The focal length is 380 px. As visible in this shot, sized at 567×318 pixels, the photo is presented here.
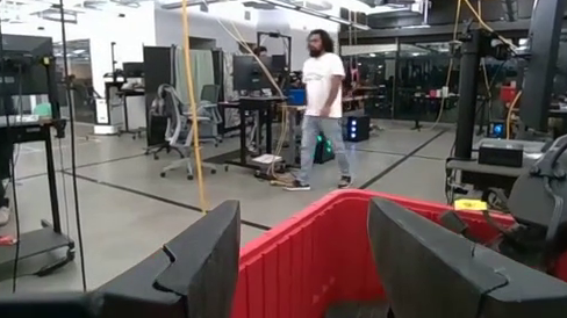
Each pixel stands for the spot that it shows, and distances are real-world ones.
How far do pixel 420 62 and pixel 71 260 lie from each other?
5.30 meters

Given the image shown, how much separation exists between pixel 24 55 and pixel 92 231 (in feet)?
4.35

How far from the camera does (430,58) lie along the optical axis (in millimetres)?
5716

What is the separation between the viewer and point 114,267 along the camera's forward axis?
2211 mm

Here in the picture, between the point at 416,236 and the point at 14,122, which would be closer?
the point at 416,236

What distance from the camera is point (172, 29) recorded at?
574.3cm

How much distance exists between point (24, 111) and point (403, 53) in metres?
5.19

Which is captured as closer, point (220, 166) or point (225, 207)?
point (225, 207)

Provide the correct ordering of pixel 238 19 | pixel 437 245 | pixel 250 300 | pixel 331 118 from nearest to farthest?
pixel 437 245 → pixel 250 300 → pixel 331 118 → pixel 238 19

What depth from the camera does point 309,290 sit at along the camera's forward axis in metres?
0.56

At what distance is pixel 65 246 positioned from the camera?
215.1 centimetres

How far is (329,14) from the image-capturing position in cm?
575.2

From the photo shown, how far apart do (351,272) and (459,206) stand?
20.3 cm

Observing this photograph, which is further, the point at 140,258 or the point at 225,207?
the point at 140,258

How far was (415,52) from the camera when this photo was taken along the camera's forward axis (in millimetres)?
5740

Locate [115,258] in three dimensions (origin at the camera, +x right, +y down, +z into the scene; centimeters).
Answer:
(-104.9, 61.9, 231.5)

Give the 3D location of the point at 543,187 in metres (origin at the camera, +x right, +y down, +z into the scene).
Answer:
(0.282, 0.031, 0.419)

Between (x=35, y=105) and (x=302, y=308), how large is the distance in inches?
81.55

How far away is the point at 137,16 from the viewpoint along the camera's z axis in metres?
5.62

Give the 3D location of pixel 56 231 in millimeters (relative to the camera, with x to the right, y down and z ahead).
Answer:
(-1416, 452, 2284)

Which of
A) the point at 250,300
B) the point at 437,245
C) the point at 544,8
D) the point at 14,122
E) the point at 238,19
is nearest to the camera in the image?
the point at 437,245

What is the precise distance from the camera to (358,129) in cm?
609.3

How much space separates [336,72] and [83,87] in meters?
4.11
